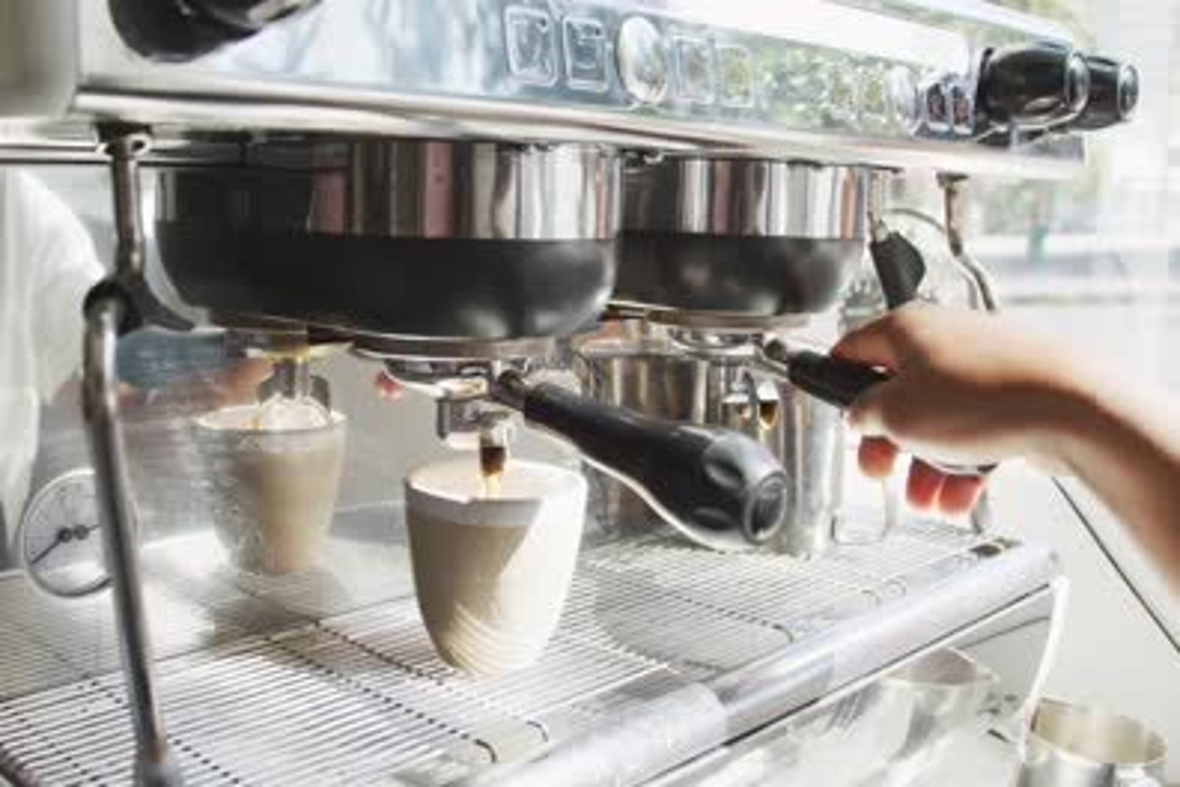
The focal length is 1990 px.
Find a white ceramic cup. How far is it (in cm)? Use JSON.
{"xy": [493, 558], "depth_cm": 80.5}
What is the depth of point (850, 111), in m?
0.758
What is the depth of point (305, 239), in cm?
70.3
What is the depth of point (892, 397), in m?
0.812
